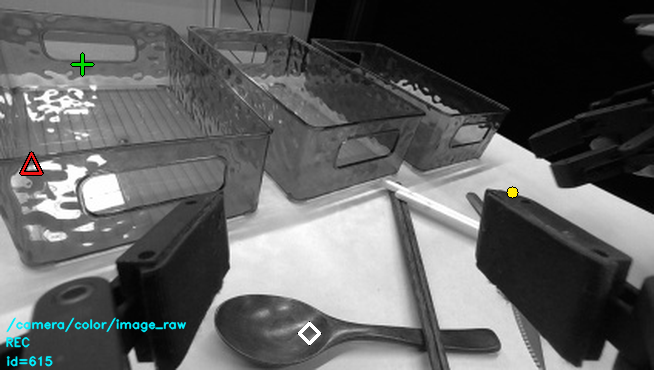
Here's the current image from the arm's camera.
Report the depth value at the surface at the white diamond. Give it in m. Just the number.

0.187

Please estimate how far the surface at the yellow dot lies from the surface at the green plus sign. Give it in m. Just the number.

0.524

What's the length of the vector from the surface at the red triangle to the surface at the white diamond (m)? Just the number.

0.164

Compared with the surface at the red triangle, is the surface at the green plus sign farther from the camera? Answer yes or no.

Yes

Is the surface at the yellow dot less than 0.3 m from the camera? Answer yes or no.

No

